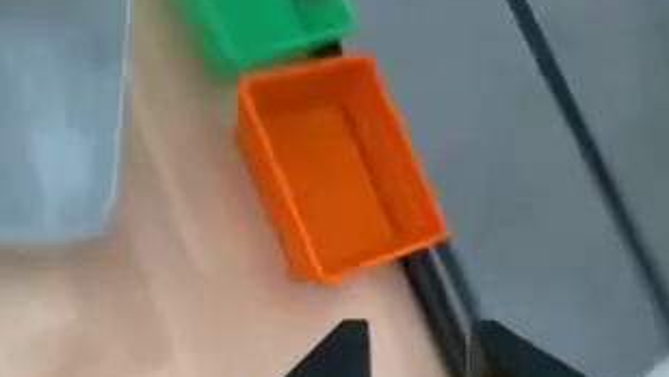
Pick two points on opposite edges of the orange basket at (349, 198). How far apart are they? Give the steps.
Real size ≈ 12.0 cm
Edges: (261, 193), (405, 132)
Size in pixels = √((405 - 261)² + (193 - 132)²) = 156 px
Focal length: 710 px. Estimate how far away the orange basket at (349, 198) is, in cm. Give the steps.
Depth = focal length × real size / size in pixels = 710 × 12.0 / 156 = 54.6 cm
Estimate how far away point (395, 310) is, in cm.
55.5
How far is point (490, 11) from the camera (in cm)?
188.3
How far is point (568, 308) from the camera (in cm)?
170.5
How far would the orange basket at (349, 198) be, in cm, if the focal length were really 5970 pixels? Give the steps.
Depth = focal length × real size / size in pixels = 5970 × 12.0 / 156 = 459.2 cm
